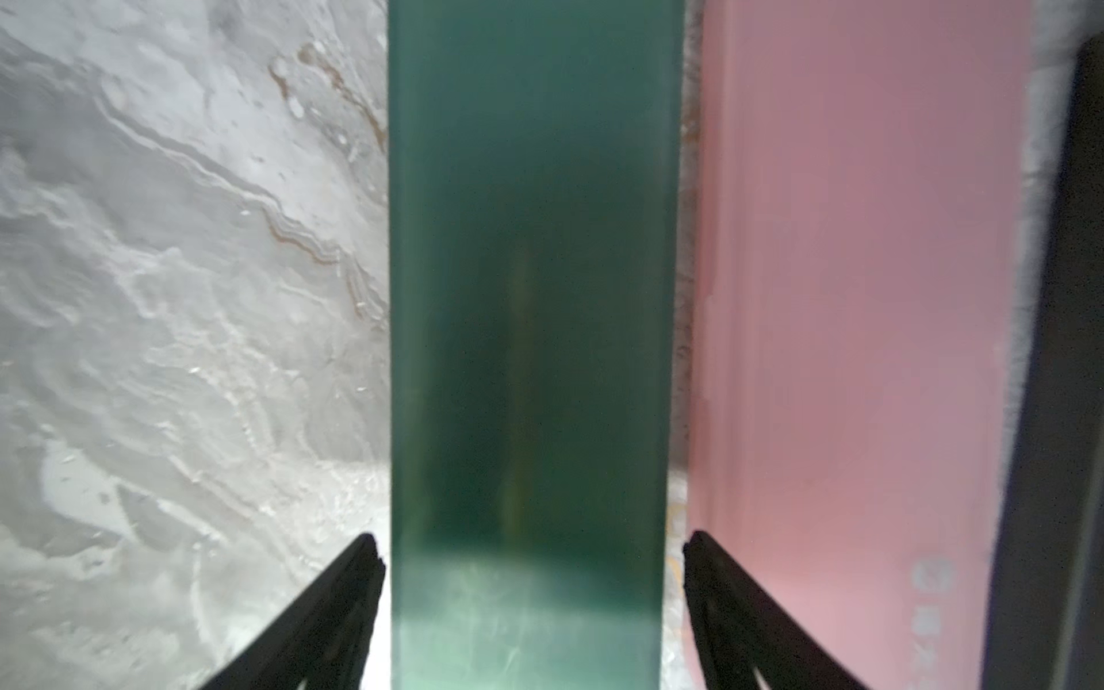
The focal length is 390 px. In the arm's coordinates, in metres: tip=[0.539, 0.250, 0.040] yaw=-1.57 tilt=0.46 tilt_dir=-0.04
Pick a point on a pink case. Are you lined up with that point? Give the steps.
Pink case: pixel (853, 299)
Where the gripper would land: (539, 547)
Gap right in the image ≈ 0.091 m
Gap up in the image ≈ 0.063 m
Image right, in the arm's axes = (cos(yaw), sin(yaw)) = (cos(-1.57), sin(-1.57)) = (0.001, -1.000)
Image up, in the arm's axes = (-sin(yaw), cos(yaw)) = (1.000, 0.001)
Move = gap right × image right + gap up × image up = 0.091 × (0.001, -1.000) + 0.063 × (1.000, 0.001) = (0.063, -0.091) m
New position = tip + move = (0.539, 0.250) + (0.063, -0.091) = (0.602, 0.159) m
Distance to move = √(0.063² + (-0.091)²) = 0.111 m
Lined up (within 0.02 m)? 0.111 ≥ 0.02, so no
